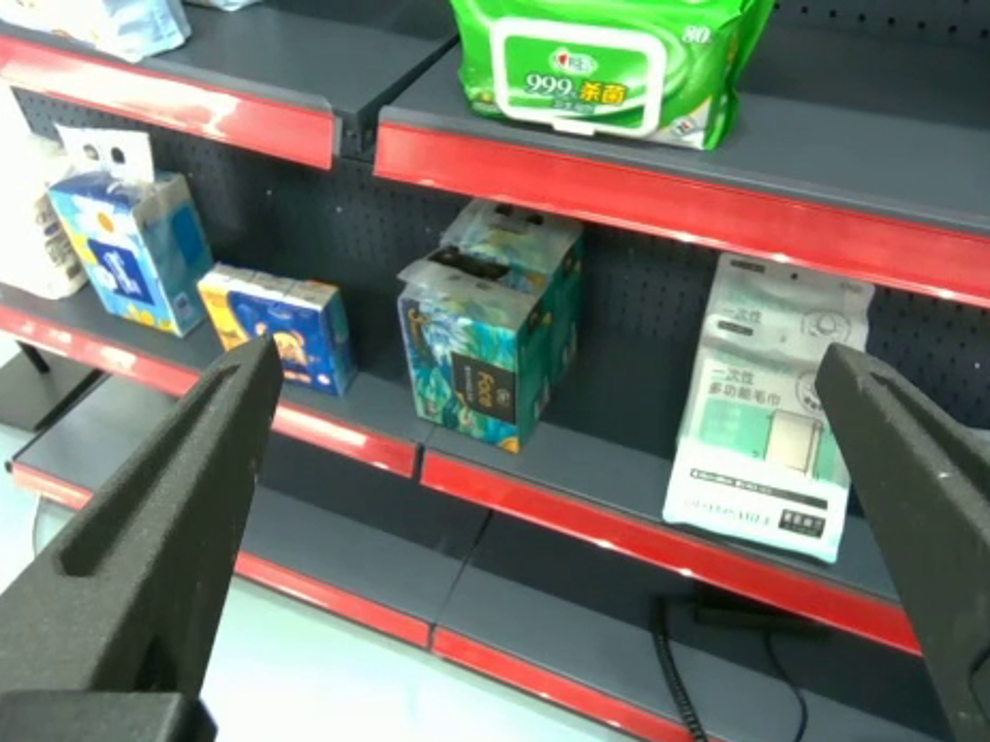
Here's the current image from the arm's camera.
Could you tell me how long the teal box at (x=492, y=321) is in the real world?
20.4 cm

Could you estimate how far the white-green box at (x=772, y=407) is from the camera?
70.3 cm

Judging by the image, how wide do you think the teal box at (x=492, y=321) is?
14.4 cm

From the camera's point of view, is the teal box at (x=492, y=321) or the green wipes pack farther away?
The teal box

